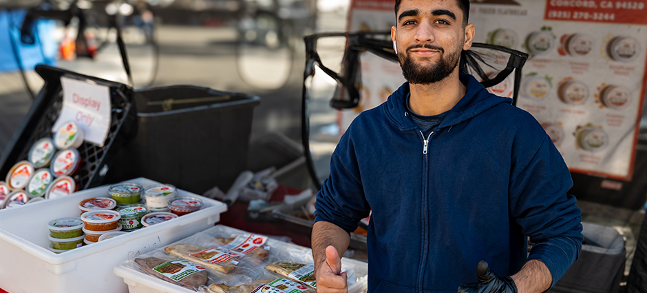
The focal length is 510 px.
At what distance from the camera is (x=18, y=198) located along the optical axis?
226 cm

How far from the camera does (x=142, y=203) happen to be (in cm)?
204

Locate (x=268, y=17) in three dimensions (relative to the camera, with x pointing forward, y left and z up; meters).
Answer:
(11.95, 1.29, 2.99)

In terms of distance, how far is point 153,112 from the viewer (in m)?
2.51

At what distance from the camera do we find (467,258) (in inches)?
52.7

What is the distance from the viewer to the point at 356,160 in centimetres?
150

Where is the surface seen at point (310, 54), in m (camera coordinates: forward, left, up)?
(2.59, 0.06, 0.47)

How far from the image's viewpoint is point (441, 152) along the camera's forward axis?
1.34 metres

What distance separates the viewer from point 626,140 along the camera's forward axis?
291 cm

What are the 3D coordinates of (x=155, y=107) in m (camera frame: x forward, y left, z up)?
(2.54, 0.83, 0.19)

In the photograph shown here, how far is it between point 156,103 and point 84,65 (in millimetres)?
7753

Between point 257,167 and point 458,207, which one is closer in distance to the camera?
point 458,207

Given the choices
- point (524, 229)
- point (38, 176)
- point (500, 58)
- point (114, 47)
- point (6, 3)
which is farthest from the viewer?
point (114, 47)

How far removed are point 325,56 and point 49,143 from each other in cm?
142

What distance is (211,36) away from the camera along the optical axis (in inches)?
549

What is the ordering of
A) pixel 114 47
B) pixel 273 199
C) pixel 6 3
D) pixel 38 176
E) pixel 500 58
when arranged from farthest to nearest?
pixel 114 47, pixel 6 3, pixel 273 199, pixel 38 176, pixel 500 58

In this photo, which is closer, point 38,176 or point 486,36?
point 38,176

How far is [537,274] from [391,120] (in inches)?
20.9

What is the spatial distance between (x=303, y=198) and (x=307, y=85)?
597mm

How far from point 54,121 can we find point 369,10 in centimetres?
213

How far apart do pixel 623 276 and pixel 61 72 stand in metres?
2.78

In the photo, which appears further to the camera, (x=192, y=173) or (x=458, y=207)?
(x=192, y=173)

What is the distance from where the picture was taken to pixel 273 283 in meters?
1.52
